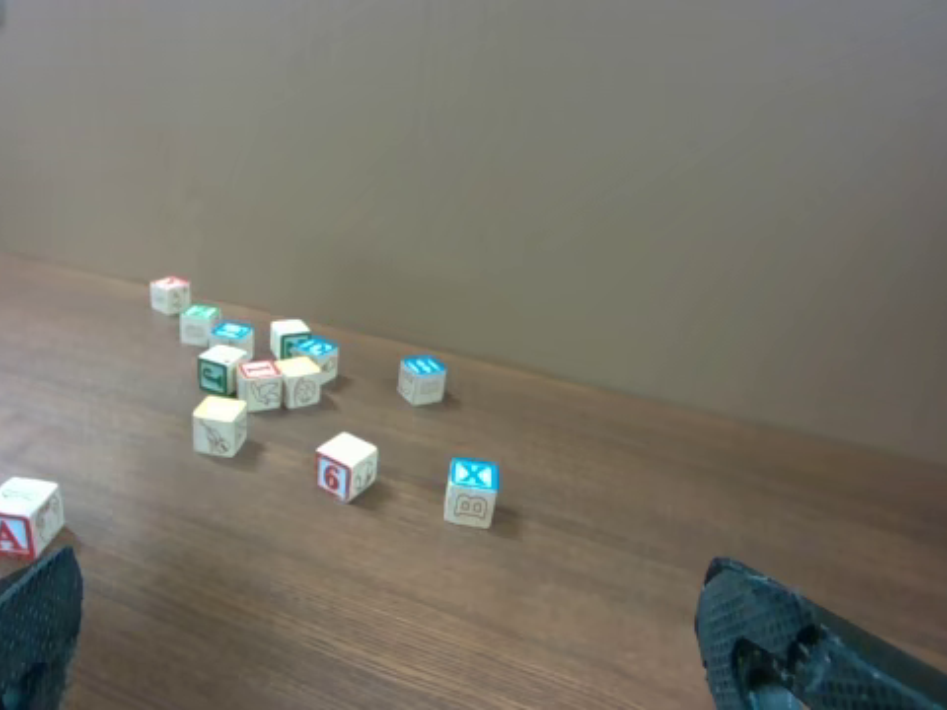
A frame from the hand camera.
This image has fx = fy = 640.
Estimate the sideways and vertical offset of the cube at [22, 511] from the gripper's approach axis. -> left 7.7 inches; down 5.6 inches
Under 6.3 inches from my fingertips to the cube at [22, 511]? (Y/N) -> N
